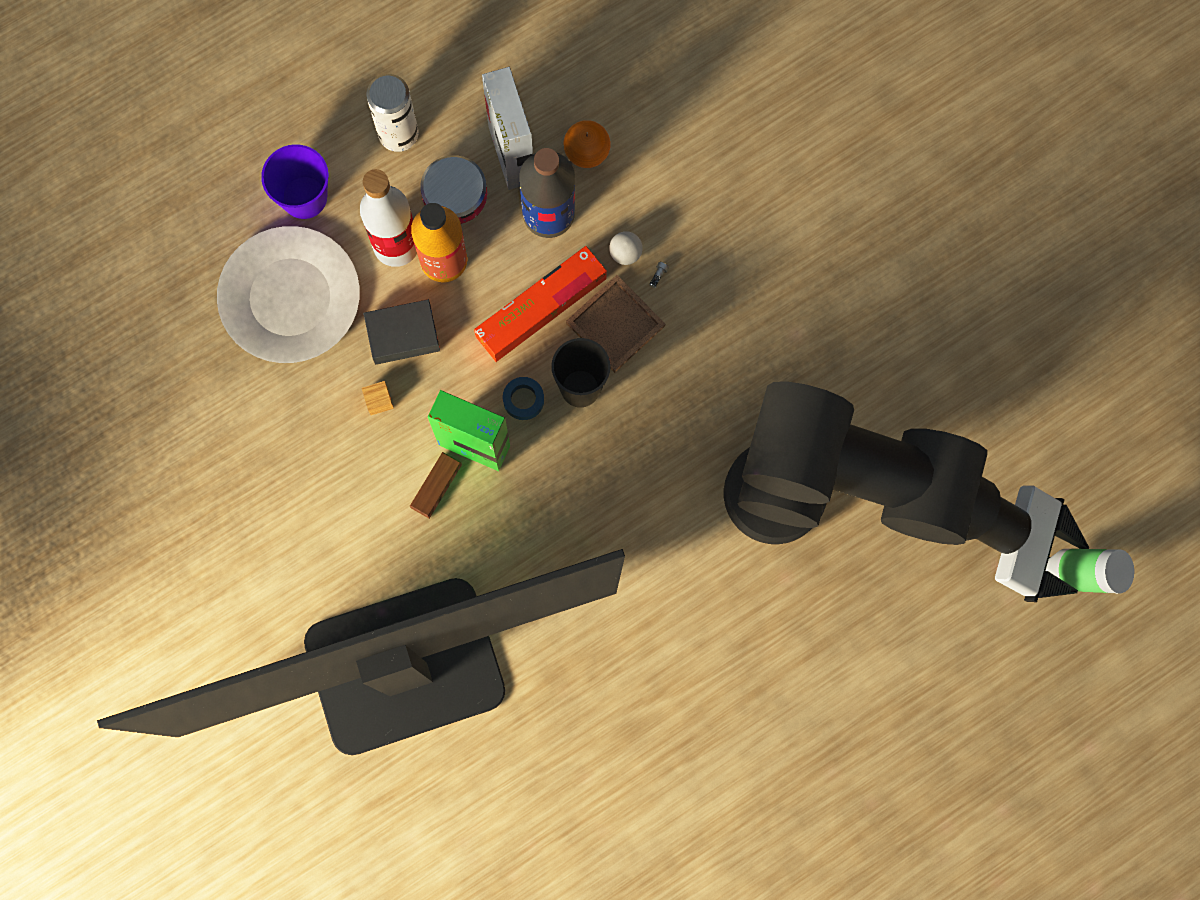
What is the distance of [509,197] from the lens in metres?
2.173

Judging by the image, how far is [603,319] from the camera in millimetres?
2139

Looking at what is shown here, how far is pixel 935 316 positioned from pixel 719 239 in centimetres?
29.7

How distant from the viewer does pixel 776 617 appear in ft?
6.790

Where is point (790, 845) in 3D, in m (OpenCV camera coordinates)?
(0.231, 0.480, 2.015)

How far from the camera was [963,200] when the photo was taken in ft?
7.159

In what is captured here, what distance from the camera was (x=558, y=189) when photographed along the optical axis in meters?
2.022

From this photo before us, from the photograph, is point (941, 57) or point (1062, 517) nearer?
point (1062, 517)

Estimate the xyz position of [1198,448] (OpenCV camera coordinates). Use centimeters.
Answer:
(76.5, -0.2, 212.1)

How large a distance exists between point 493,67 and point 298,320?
0.429 meters

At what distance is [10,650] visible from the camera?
2.046 m

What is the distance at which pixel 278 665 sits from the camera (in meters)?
1.639

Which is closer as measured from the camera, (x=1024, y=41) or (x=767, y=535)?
(x=767, y=535)

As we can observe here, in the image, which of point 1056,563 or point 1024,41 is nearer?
point 1056,563

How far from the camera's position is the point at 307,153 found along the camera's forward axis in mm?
2110

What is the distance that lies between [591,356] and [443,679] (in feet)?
1.438

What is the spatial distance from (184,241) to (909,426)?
96.6cm
